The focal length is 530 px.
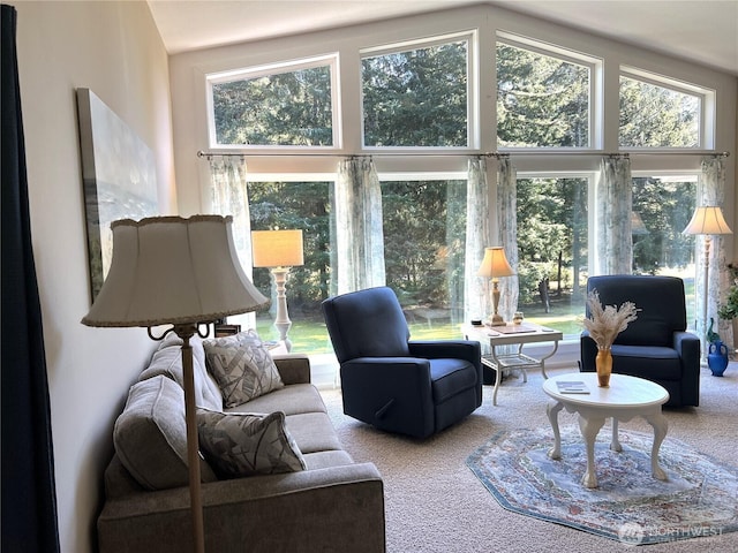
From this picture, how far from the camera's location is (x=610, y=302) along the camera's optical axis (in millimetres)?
4430

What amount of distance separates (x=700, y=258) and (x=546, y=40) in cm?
268

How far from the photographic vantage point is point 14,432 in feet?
3.42

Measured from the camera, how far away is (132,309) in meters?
1.27

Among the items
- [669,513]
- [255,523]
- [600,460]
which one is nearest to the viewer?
[255,523]

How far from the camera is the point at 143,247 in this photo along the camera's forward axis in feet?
4.35

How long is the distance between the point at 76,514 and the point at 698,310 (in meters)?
5.74

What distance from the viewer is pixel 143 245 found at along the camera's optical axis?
133 centimetres

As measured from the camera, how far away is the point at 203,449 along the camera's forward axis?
1.80 metres

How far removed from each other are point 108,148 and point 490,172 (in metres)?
3.59

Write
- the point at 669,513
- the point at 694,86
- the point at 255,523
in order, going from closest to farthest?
the point at 255,523, the point at 669,513, the point at 694,86

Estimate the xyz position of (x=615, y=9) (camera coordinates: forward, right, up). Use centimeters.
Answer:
(433, 201, 218)

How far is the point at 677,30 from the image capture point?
454 centimetres

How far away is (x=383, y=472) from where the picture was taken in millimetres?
3016

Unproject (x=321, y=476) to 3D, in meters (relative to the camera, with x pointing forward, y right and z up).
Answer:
(1.74, -0.16, -0.66)

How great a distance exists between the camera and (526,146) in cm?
507

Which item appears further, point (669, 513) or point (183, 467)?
point (669, 513)

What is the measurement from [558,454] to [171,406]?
88.2 inches

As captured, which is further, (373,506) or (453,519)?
(453,519)

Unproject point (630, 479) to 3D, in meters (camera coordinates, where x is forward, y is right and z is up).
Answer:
(2.82, 1.39, -1.08)

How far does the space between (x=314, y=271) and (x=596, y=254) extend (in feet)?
9.09

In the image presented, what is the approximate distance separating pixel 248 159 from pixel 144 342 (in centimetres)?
215
